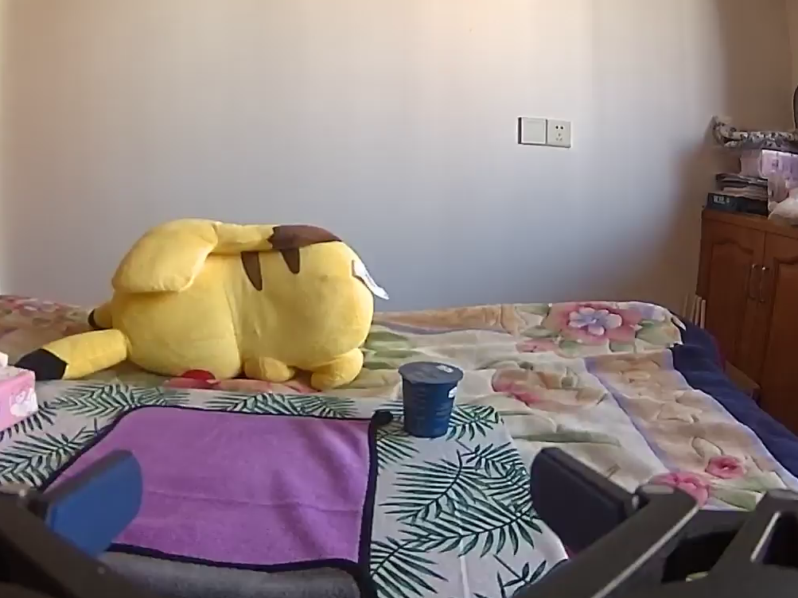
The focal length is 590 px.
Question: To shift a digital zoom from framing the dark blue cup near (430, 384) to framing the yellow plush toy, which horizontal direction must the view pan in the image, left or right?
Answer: left

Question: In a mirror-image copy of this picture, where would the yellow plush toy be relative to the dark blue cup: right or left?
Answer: right

